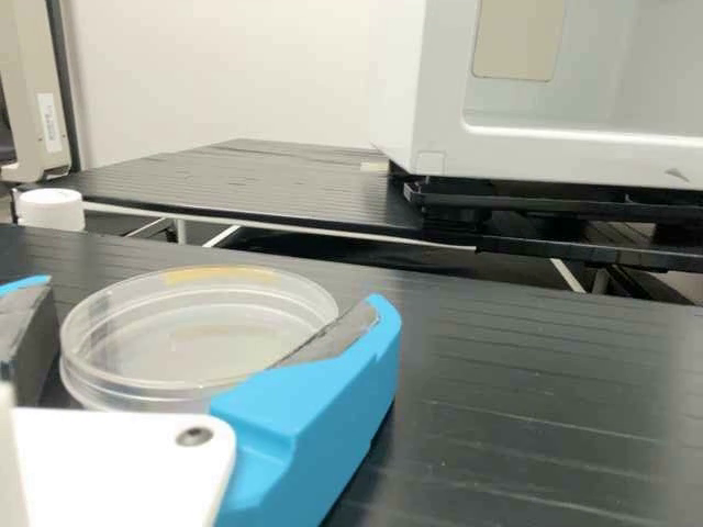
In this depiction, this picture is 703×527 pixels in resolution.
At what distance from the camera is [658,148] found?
13.13 inches

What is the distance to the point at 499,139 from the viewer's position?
1.121 ft
